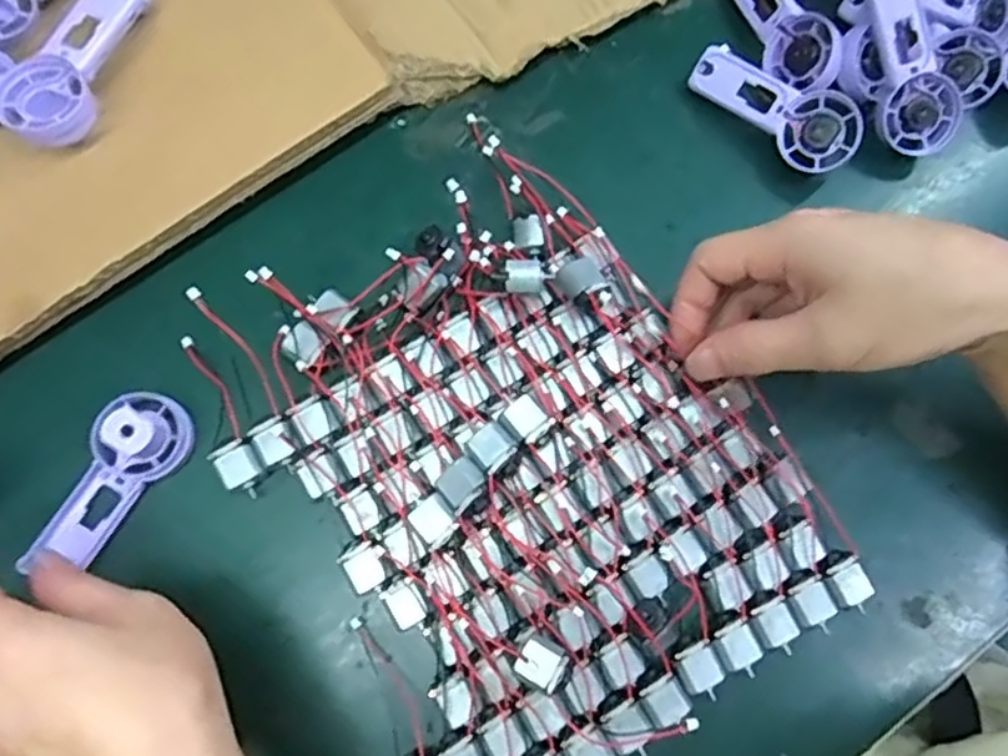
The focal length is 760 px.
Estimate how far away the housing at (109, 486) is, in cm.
34.5
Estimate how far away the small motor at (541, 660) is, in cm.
32.4
